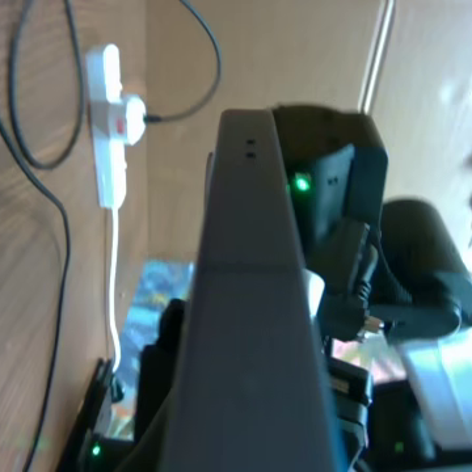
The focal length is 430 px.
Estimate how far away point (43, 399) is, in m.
0.432
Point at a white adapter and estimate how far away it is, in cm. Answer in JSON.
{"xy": [116, 110], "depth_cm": 50.2}
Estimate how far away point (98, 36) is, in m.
0.524
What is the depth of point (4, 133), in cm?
27.5
